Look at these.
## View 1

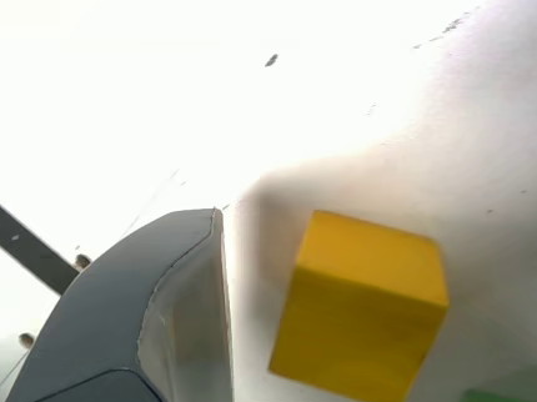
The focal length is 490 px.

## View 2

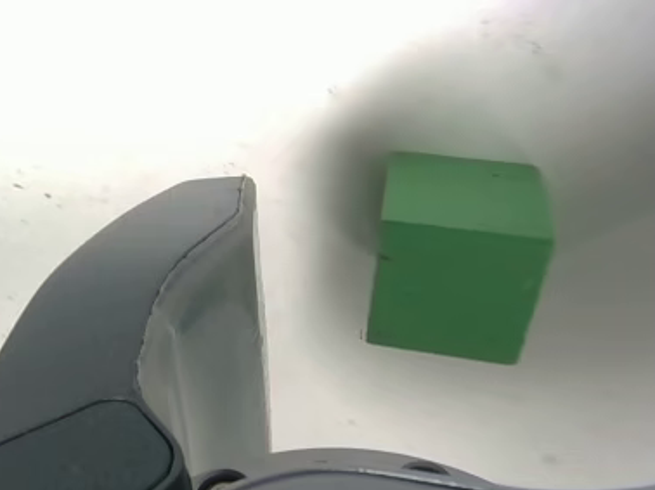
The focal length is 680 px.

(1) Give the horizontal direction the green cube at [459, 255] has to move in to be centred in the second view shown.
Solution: Left.
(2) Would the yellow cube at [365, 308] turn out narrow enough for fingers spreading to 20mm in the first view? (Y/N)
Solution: N.
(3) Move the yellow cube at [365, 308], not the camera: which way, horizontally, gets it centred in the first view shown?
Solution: Left.
